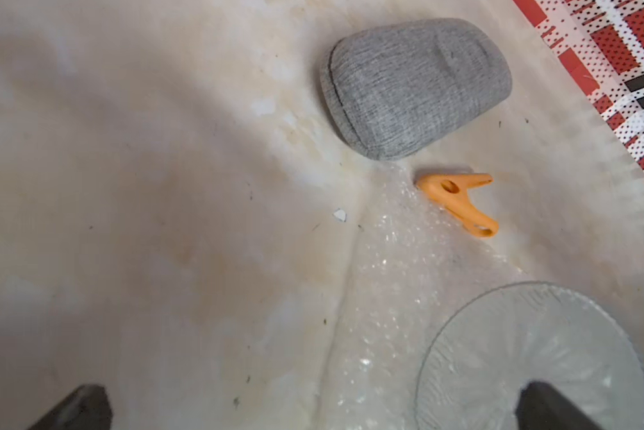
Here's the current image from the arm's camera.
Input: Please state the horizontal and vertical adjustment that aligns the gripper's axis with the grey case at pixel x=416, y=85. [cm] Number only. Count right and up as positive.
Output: (+4.9, +2.8)
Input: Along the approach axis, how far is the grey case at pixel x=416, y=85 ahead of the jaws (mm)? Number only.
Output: 132
